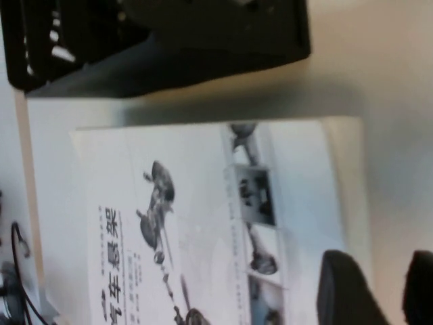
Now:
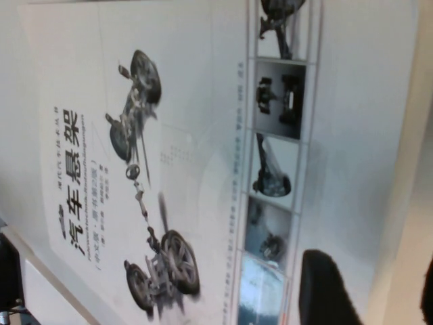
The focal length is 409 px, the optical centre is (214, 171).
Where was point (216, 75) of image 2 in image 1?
[217, 179]
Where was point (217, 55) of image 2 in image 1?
[216, 164]
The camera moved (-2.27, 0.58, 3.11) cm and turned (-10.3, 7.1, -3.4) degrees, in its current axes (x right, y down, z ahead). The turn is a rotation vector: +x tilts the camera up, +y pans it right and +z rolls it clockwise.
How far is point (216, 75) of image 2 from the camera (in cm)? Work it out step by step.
Same point in image 1: (217, 179)
Lens distortion: small
Without the rotation = (217, 179) rotated by (10.3, -7.1, 3.4) degrees = (167, 103)
Disparity in x = 167 - 216 = -49 px
Pixels from centre = 167 - 214 = -47 px
Depth = (focal length * move right - pixels from centre * move ahead) / disparity = (409 * (-2.27) - (-47) * 3.11) / (-49) = (-928.43 - (-146.17)) / (-49) = -782.26 / (-49) = 16.0 cm
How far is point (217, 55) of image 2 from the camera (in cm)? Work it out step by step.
Same point in image 1: (216, 164)
Lens distortion: small
Without the rotation = (216, 164) rotated by (10.3, -7.1, 3.4) degrees = (167, 88)
Disparity in x = 167 - 217 = -50 px
Pixels from centre = 167 - 214 = -47 px
Depth = (focal length * move right - pixels from centre * move ahead) / disparity = (409 * (-2.27) - (-47) * 3.11) / (-50) = (-928.43 - (-146.17)) / (-50) = -782.26 / (-50) = 15.6 cm
